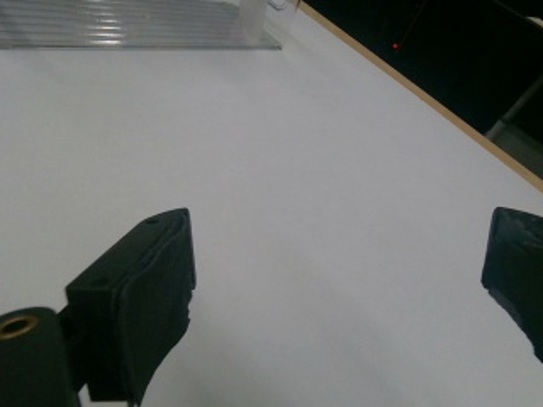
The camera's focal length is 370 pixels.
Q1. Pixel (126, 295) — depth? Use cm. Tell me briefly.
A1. Relative to the camera, pixel (126, 295) sits at a depth of 6.4 centimetres.

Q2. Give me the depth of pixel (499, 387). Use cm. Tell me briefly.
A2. The estimated depth of pixel (499, 387) from the camera is 17.8 centimetres.

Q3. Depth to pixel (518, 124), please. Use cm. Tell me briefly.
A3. The range from the camera to pixel (518, 124) is 144.0 centimetres.

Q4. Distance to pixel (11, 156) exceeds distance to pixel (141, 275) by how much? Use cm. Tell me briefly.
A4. The range offset of pixel (11, 156) beyond pixel (141, 275) is 11.2 centimetres.

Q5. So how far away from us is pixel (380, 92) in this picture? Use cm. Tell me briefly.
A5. The distance from the camera to pixel (380, 92) is 39.5 centimetres.

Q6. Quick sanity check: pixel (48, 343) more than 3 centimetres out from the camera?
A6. Yes.

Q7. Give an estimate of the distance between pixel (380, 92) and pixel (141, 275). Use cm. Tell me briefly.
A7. The distance of pixel (380, 92) from pixel (141, 275) is about 38.0 centimetres.

